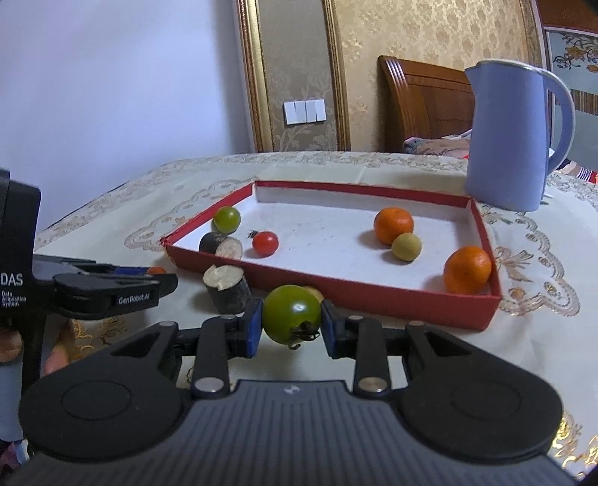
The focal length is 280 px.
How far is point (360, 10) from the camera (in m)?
0.940
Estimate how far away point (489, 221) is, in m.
0.304
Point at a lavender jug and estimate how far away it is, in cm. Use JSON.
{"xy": [509, 166], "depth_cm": 31.3}
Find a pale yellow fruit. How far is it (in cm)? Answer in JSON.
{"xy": [406, 247], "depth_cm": 24.7}
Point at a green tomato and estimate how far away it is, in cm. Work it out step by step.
Location: (291, 311)
Edges: (291, 285), (291, 347)
Span in pixels = 347 - 285 = 62 px
Real span ≈ 3.1 cm
Depth = focal length * real span / span in pixels = 280 * 3.1 / 62 = 14.0 cm
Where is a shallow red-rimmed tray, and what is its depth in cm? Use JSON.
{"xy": [331, 250], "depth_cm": 29.2}
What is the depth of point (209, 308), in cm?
23.4
